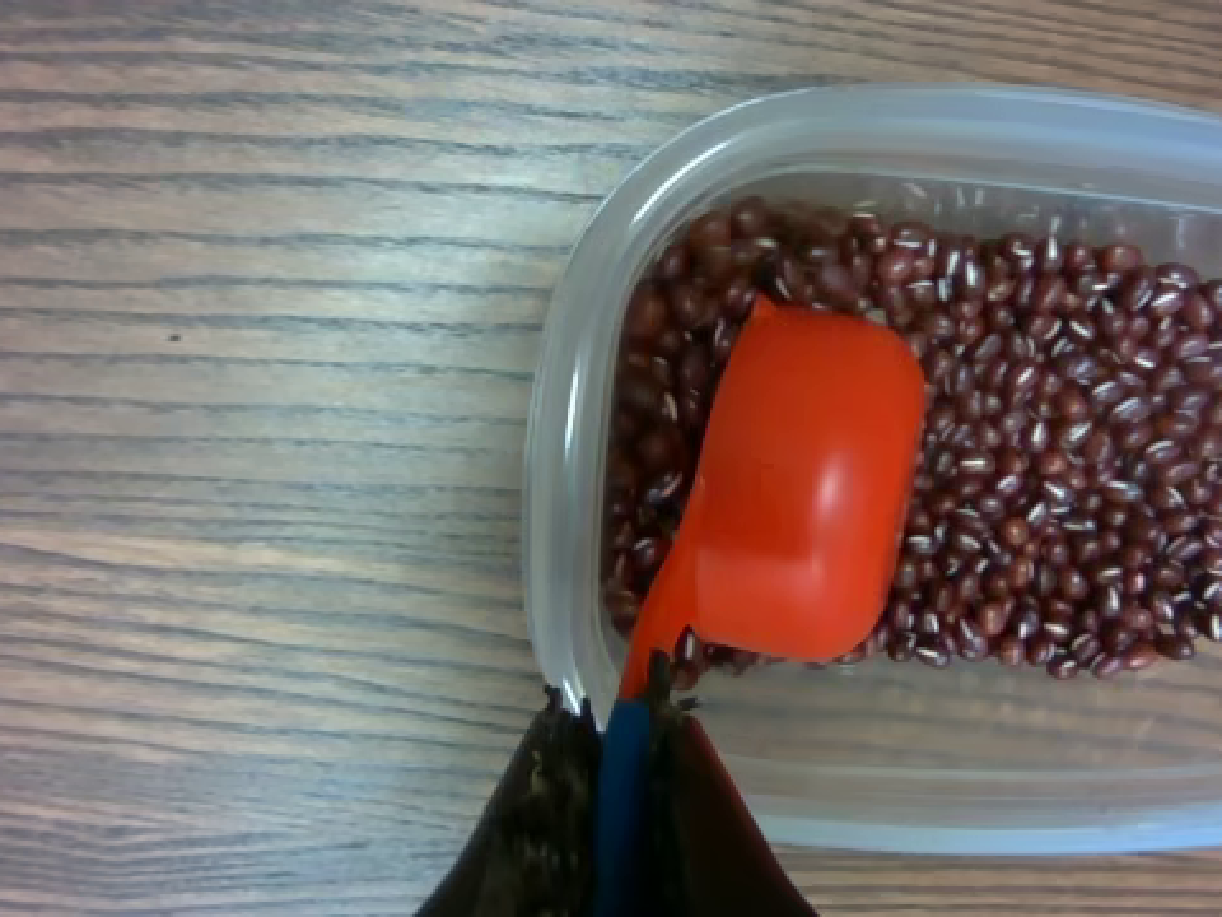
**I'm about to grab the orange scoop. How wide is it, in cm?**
3.7 centimetres

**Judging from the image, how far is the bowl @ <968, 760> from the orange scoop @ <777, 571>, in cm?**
12.4 centimetres

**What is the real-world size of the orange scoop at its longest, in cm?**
5.9 centimetres

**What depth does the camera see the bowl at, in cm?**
21.8 centimetres

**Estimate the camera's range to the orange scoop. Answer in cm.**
13.2 centimetres

